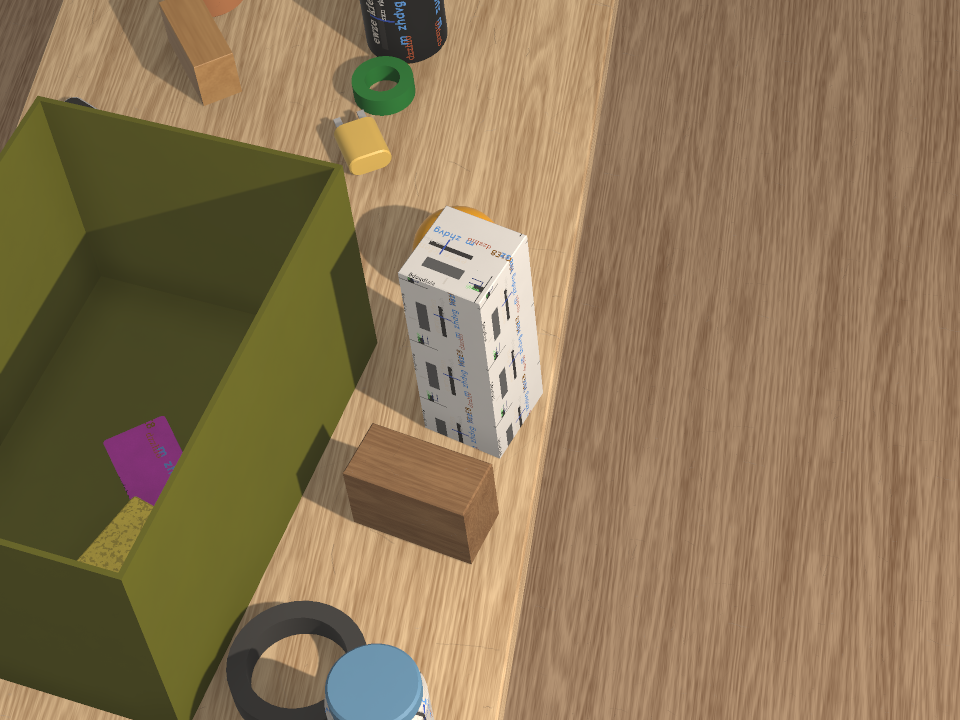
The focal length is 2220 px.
The block at x=422, y=493 is at a depth of 1.66 metres.
Seen from the camera, point x=246, y=642 lies at a depth of 1.65 metres.
Of point x=379, y=636 and point x=677, y=598, the one sitting further away is point x=677, y=598.
Going straight from point x=677, y=598 to the block at x=422, y=493 covers 0.88 metres.
Of point x=42, y=7 and point x=205, y=631, the one farther from the camera is point x=42, y=7.
From the viewpoint of this photo, point x=22, y=280 is 1.77 metres away.
